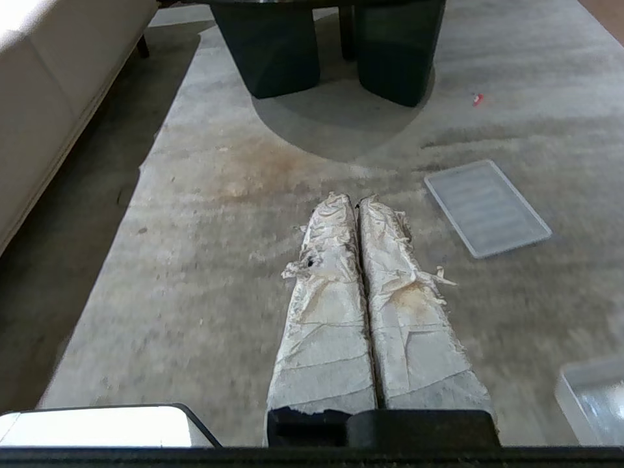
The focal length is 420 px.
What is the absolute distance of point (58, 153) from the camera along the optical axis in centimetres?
107.0

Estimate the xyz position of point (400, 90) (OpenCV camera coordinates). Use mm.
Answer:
(266, -433, 1250)

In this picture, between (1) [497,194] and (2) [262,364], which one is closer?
(2) [262,364]

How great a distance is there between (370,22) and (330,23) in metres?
0.599

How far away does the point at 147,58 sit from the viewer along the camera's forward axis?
68.92 inches

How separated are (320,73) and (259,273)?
79.3 centimetres

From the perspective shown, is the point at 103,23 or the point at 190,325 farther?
the point at 103,23

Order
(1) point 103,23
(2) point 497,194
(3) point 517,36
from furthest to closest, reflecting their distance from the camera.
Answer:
(3) point 517,36
(1) point 103,23
(2) point 497,194

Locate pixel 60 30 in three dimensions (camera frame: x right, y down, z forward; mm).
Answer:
(-657, -531, 1091)

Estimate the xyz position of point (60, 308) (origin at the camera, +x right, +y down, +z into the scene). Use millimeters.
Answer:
(-573, 170, 952)

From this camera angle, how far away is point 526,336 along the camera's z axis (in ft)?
2.507

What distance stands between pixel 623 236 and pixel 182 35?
1.816m

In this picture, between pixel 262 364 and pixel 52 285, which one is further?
pixel 52 285

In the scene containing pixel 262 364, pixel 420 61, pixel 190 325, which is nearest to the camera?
pixel 262 364

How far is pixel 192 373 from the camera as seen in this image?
31.77 inches

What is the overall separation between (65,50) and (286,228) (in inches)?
30.08

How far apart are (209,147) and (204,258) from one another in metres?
0.437

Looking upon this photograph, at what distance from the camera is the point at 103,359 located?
85.5 centimetres

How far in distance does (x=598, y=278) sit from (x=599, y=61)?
0.900 m

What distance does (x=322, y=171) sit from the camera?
1.138 metres

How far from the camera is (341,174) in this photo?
1.120 metres

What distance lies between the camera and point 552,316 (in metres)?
0.782

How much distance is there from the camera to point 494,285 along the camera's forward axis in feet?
2.761
